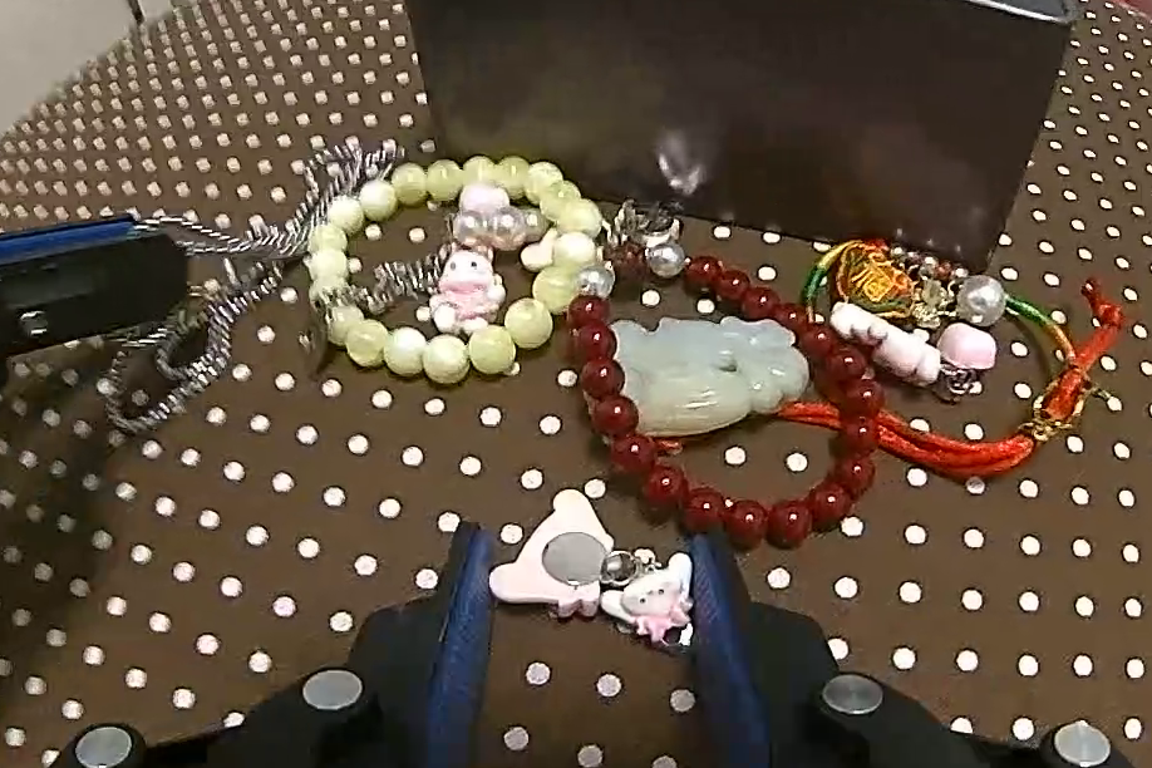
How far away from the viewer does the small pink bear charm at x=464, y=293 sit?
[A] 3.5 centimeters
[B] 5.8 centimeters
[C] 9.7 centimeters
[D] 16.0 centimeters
[D] 16.0 centimeters
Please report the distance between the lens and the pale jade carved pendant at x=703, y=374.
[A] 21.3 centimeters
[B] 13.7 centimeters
[B] 13.7 centimeters
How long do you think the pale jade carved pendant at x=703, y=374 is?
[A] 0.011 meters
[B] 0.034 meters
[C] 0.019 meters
[B] 0.034 meters
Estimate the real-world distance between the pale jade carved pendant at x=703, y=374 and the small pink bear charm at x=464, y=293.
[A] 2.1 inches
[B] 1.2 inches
[A] 2.1 inches
